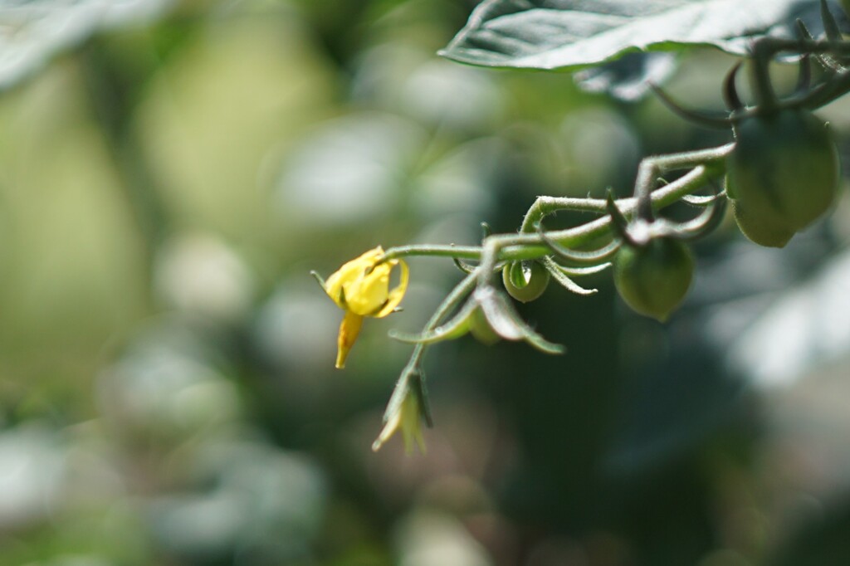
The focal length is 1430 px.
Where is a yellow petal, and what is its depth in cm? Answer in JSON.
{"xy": [347, 336], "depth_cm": 19.5}
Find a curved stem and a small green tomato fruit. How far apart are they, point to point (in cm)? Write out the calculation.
Curved stem: pixel (588, 231), depth: about 17.9 cm
Small green tomato fruit: pixel (782, 175), depth: about 16.4 cm
Difference in the image plane: about 2.1 cm
Depth difference = 17.9 - 16.4 = 1.5 cm
Total distance = sqrt(difference in the image plane^2 + depth difference^2) = sqrt(2.1^2 + 1.5^2) = 2.6 cm
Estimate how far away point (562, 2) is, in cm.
21.7
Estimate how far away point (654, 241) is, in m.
0.17
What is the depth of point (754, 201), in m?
0.17
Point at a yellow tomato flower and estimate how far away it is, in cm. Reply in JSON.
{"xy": [363, 294], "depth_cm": 19.0}
